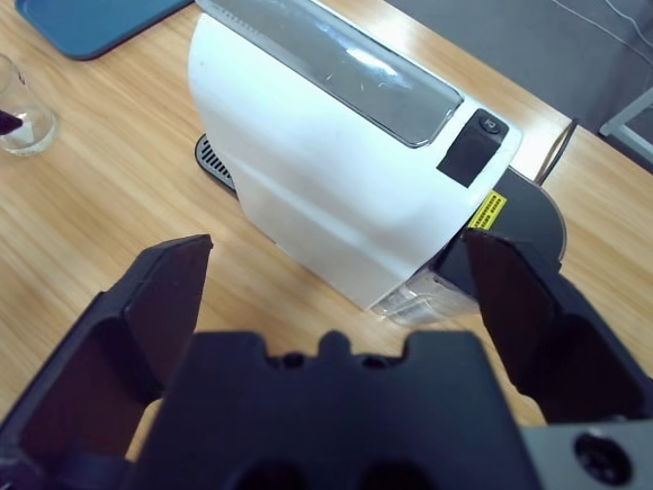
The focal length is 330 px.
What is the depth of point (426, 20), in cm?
160.4
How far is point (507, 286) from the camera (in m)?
0.095
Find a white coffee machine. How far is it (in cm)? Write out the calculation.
Location: (360, 159)
Edge pixels: (190, 49), (457, 230)
Size in the image = √((457 − 190)² + (230 − 49)²) = 323 px
True size ≈ 18.7 cm
Depth = focal length × true size / size in the image = 330 × 18.7 / 323 = 19.1 cm
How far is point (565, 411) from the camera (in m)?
0.075
